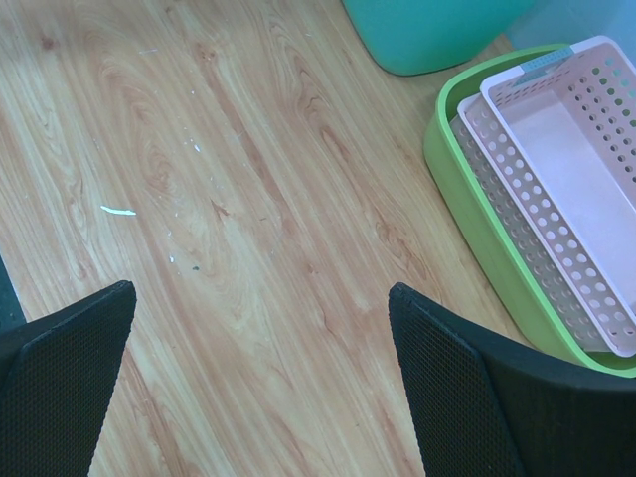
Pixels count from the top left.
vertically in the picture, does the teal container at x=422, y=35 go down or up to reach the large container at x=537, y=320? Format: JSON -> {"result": "down"}
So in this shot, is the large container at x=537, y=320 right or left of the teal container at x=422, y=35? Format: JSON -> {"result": "right"}
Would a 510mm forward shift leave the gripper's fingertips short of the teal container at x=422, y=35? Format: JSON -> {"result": false}
